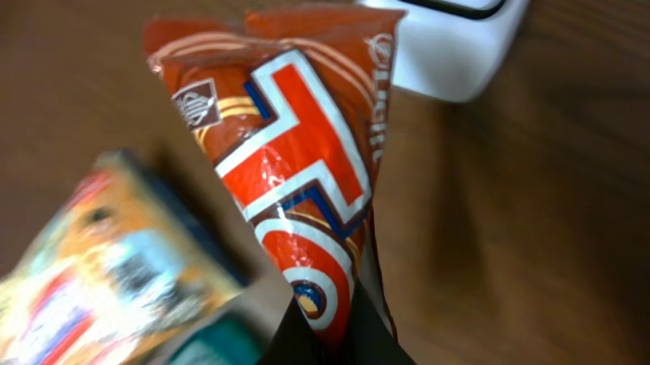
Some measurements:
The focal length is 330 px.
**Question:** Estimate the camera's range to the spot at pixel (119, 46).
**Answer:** 28.5 cm

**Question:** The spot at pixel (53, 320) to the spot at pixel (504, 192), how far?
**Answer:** 31.0 cm

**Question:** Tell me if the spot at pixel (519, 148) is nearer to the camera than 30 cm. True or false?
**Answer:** True

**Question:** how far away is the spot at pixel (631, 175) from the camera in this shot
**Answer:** 21.8 cm

